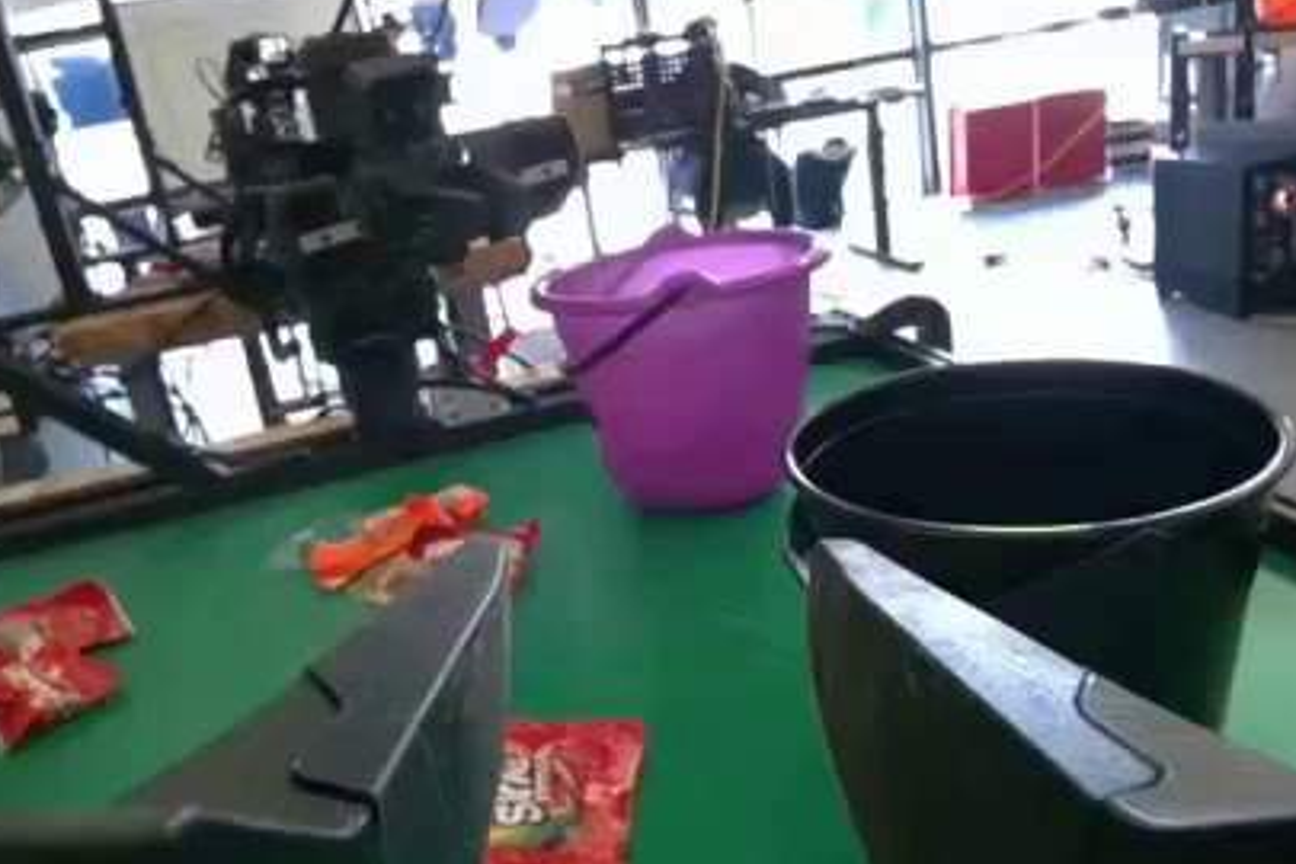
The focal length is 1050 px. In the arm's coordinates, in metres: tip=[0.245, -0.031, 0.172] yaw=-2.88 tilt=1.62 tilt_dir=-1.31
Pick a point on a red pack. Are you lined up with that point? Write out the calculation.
Red pack: pixel (574, 760)
Going straight down, the gripper lands: below the image
Gap right in the image ≈ -0.044 m
Gap up in the image ≈ 0.220 m
Image right, in the arm's axes = (cos(yaw), sin(yaw)) = (cos(-2.88), sin(-2.88)) = (-0.966, -0.259)
Image up, in the arm's axes = (-sin(yaw), cos(yaw)) = (0.259, -0.966)
Move = gap right · image right + gap up · image up = -0.044 · (-0.966, -0.259) + 0.220 · (0.259, -0.966) = (0.099, -0.201) m
Goal = tip + move = (0.245, -0.031) + (0.099, -0.201) = (0.344, -0.232) m
Distance to move = √(0.099² + (-0.201)²) = 0.224 m
Lined up (within 0.02 m)? 0.224 ≥ 0.02, so no
